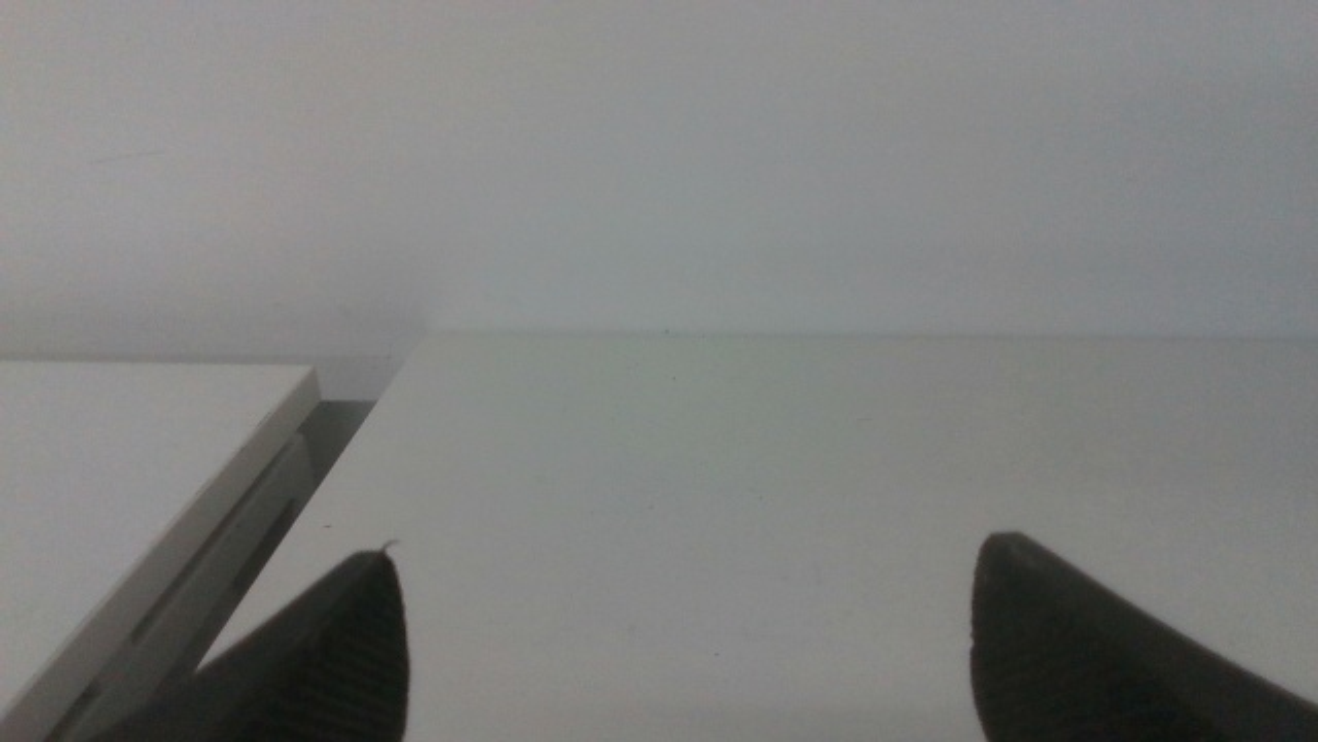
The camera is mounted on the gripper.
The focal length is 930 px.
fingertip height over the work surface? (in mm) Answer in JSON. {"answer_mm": 187}
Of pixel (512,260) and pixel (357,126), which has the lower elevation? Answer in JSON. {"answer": "pixel (512,260)"}
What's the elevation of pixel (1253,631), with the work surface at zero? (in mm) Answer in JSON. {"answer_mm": 0}
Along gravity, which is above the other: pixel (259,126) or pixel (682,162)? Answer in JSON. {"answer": "pixel (259,126)"}
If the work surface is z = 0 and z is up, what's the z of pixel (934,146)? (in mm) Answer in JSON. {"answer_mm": 128}
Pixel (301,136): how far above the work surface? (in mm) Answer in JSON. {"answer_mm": 136}
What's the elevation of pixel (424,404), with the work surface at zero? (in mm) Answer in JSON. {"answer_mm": 0}
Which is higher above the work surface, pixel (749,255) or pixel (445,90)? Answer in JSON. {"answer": "pixel (445,90)"}
